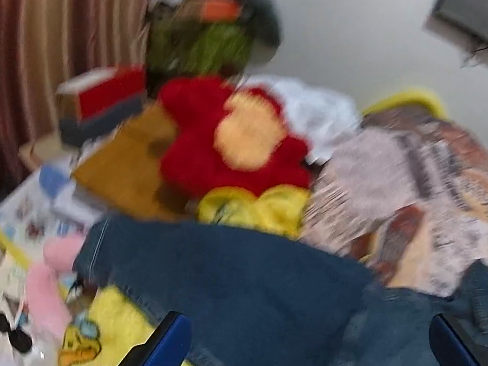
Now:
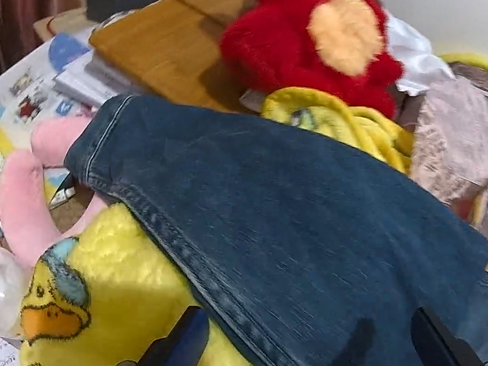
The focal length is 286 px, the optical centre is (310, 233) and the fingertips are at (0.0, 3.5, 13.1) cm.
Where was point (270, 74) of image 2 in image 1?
[196, 185]
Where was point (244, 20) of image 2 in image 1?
[171, 148]
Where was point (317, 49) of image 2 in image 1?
[223, 160]
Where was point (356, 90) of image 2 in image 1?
[265, 176]
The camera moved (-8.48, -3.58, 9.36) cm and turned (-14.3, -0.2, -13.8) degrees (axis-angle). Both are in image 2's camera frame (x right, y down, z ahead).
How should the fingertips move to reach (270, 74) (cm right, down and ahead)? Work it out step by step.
Match in image 1: (196, 185)
Lens distortion: too large to triangulate
Estimated depth ≈ 23.4 cm
Right of the camera ≈ -3.8 cm
Down from the camera ≈ -14.7 cm
From the fingertips = (right, down, depth) - fingertips = (-3.8, -14.7, 23.4) - (0.0, 3.5, 13.1) = (-3.8, -18.2, 10.3) cm
Between the fingers? no
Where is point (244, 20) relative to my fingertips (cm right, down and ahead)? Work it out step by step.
Match in image 1: (171, 148)
Lens distortion: too large to triangulate
Estimated depth ≈ 20.2 cm
Right of the camera ≈ -6.1 cm
Down from the camera ≈ -19.5 cm
From the fingertips = (right, down, depth) - fingertips = (-6.1, -19.5, 20.2) - (0.0, 3.5, 13.1) = (-6.1, -23.0, 7.1) cm
Between the fingers? no
